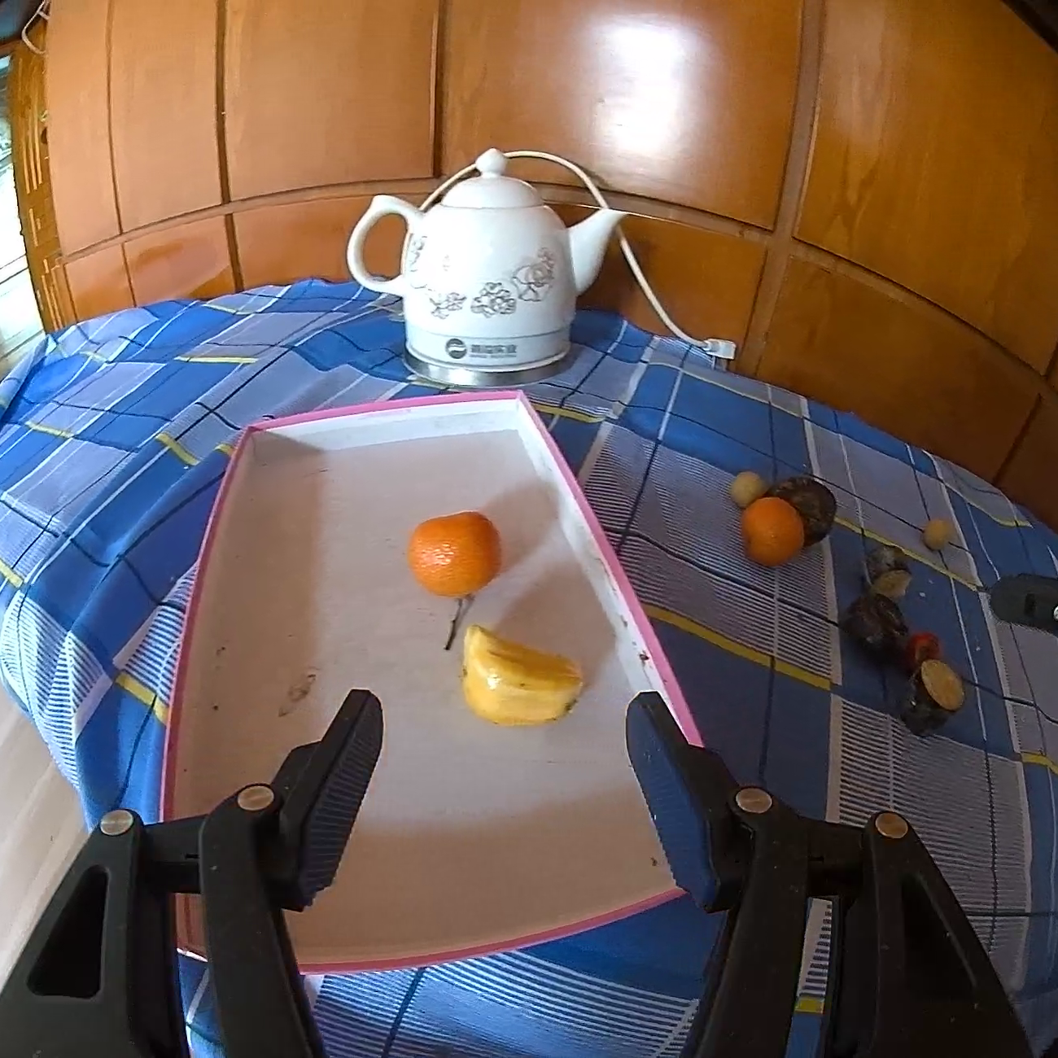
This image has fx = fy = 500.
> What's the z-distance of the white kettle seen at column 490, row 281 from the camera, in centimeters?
About 32.6 cm from the camera.
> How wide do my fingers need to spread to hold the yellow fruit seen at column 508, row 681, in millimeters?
About 30 mm across.
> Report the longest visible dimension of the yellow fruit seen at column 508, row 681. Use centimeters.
I make the yellow fruit seen at column 508, row 681 about 4.3 cm.
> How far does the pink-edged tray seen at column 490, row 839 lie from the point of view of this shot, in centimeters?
Close to 15.7 cm.
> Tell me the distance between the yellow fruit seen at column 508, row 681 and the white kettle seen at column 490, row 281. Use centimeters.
About 29.5 cm.
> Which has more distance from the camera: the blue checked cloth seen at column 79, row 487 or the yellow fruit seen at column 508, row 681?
It would be the blue checked cloth.
